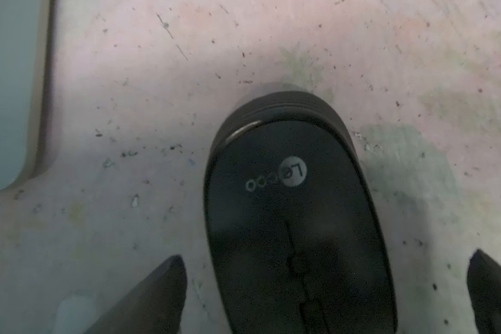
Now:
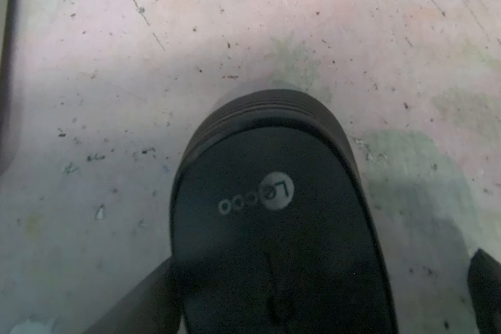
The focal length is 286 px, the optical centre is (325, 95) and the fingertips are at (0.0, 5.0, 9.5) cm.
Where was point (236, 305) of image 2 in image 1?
[260, 265]
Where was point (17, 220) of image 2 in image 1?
[61, 209]
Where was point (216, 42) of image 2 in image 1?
[232, 52]
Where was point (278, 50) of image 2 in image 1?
[286, 57]
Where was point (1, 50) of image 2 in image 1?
[44, 62]
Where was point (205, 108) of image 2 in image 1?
[224, 109]
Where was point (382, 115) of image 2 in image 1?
[377, 112]
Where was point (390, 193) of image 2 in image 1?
[385, 178]
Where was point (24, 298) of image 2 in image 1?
[69, 276]
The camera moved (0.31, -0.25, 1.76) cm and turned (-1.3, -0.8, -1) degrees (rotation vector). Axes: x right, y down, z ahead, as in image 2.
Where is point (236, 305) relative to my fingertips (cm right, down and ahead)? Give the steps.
Same point in image 1: (260, 265)
Lens distortion: small
Corrected for the turn = (260, 265) rotated by (1.3, 0.8, 1) degrees = (262, 255)
Disparity in y = 255 - 305 = -50 px
Pixels from centre = 255 - 95 = 160 px
Depth = (focal length × move down - pixels from centre × move ahead) / disparity = (286 × (-0.25) - 160 × 1.76) / (-50) = (-71.5 - 281.6) / (-50) = -353.1 / (-50) = 7.1 cm
Right of the camera ≈ -2.2 cm
Down from the camera ≈ 4.8 cm
From the fingertips = (right, down, depth) - fingertips = (-2.2, 4.8, 7.1) - (0.0, 5.0, 9.5) = (-2.2, -0.2, -2.4) cm
Between the fingers? maybe
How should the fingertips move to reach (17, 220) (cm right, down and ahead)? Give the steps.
Same point in image 1: (61, 209)
Lens distortion: small
Corrected for the turn = (61, 209) rotated by (1.3, 0.8, 1) degrees = (69, 196)
Disparity in x = 69 - 17 = 52 px
Pixels from centre = 69 - 325 = -256 px
Depth = (focal length × move right - pixels from centre × move ahead) / disparity = (286 × 0.31 - (-256) × 1.76) / 52 = (88.66 - (-450.56)) / 52 = 539.22 / 52 = 10.4 cm
Right of the camera ≈ -11.2 cm
Down from the camera ≈ 4.2 cm
From the fingertips = (right, down, depth) - fingertips = (-11.2, 4.2, 10.4) - (0.0, 5.0, 9.5) = (-11.2, -0.8, 0.9) cm
Between the fingers? no
